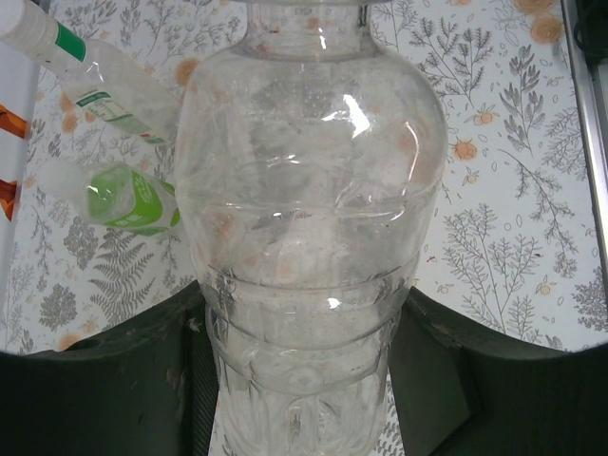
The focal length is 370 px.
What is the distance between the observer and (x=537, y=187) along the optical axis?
34.0cm

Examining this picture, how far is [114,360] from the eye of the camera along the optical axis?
6.3 centimetres

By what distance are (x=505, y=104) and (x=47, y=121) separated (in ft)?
2.021

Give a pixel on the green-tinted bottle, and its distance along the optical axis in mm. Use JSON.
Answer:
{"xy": [124, 198], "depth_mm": 348}

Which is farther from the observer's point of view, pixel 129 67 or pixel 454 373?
pixel 129 67

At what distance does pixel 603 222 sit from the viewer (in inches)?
12.58

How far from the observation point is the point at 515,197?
344 mm

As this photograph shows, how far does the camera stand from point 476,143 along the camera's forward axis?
1.192ft

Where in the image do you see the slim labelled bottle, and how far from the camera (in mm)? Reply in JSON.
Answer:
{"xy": [85, 72], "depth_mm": 347}

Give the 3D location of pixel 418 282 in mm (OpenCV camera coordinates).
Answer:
(113, 52, 356)

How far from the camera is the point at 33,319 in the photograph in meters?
0.491

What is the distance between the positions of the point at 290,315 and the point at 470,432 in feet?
0.129

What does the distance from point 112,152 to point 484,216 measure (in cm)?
46.6

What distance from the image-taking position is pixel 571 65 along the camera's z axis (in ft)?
1.151

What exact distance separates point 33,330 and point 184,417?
515 millimetres

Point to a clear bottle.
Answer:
(308,190)

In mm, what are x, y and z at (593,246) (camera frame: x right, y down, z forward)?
(254, 15, 319)

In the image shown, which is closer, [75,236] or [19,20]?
[19,20]

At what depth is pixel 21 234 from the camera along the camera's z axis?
528mm

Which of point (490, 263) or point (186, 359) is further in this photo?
point (490, 263)
